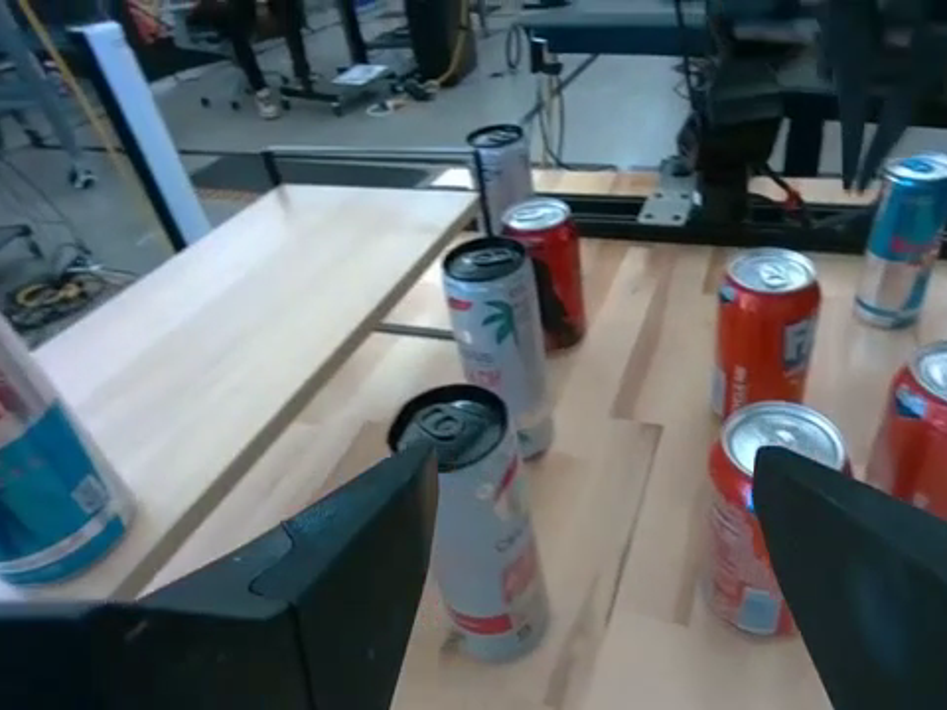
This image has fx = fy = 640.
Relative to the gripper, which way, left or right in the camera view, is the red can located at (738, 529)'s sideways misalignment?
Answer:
right
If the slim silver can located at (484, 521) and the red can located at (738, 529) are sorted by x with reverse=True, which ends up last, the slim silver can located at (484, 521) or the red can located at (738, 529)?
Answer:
the slim silver can
